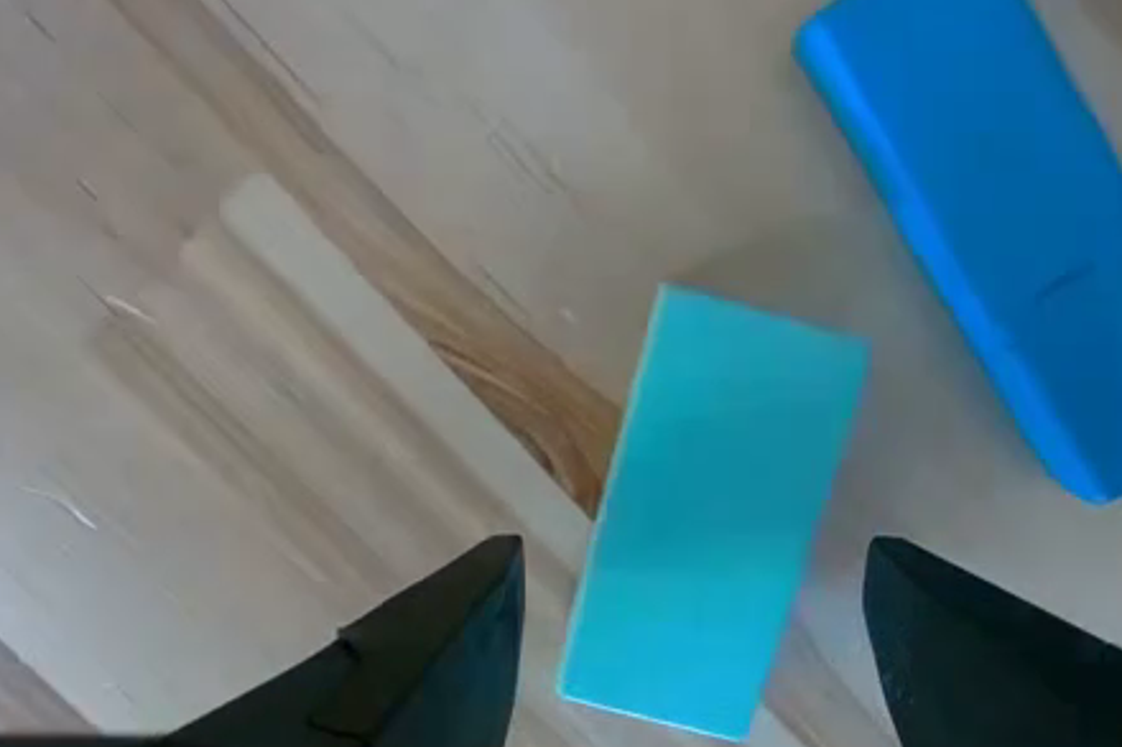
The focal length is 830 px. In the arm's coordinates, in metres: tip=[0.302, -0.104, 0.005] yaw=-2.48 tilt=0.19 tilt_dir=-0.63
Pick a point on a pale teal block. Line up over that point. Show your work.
Pale teal block: at (717, 508)
Where the gripper would land: (710, 576)
Error right in the picture: about 0.001 m
Error up in the picture: about 0.009 m
Picture right, in the arm's axes = (cos(yaw), sin(yaw)) = (cos(-2.48), sin(-2.48)) = (-0.789, -0.614)
Picture up, in the arm's axes = (-sin(yaw), cos(yaw)) = (0.614, -0.789)
Move = error right * picture right + error up * picture up = 0.001 * (-0.789, -0.614) + 0.009 * (0.614, -0.789) = (0.005, -0.008) m
Goal = tip + move = (0.302, -0.104) + (0.005, -0.008) = (0.307, -0.112) m
Distance to move = sqrt(0.005^2 + (-0.008)^2) = 0.009 m
Lined up before the move (within 0.02 m)? 0.009 < 0.02, so yes
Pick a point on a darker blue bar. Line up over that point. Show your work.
Darker blue bar: at (1018, 228)
Where the gripper would land: (710, 576)
Error right in the picture: about 0.039 m
Error up in the picture: about 0.045 m
Picture right, in the arm's axes = (cos(yaw), sin(yaw)) = (cos(-2.48), sin(-2.48)) = (-0.789, -0.614)
Picture up, in the arm's axes = (-sin(yaw), cos(yaw)) = (0.614, -0.789)
Move = error right * picture right + error up * picture up = 0.039 * (-0.789, -0.614) + 0.045 * (0.614, -0.789) = (-0.003, -0.059) m
Goal = tip + move = (0.302, -0.104) + (-0.003, -0.059) = (0.299, -0.163) m
Distance to move = sqrt((-0.003)^2 + (-0.059)^2) = 0.059 m
Lined up before the move (within 0.02 m)? 0.059 >= 0.02, so no
